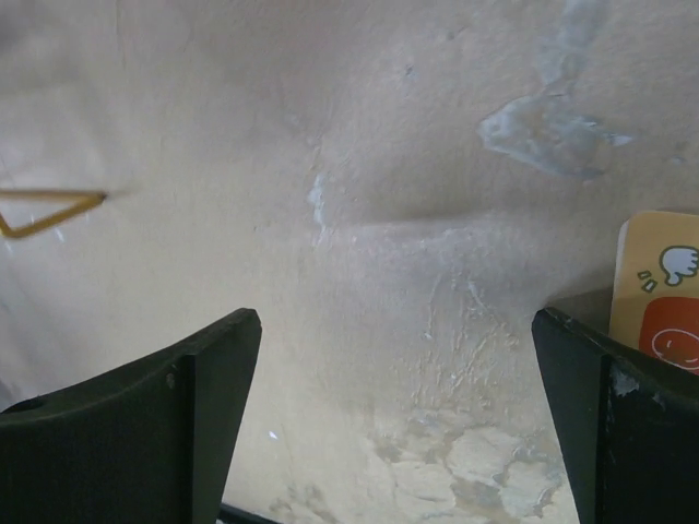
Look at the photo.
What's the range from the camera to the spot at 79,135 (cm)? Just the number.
22.5
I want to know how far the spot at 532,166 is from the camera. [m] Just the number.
0.124
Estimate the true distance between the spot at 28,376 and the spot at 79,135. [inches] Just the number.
12.5
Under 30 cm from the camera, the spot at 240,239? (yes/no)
Yes.
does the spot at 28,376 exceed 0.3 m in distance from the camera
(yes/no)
Yes.
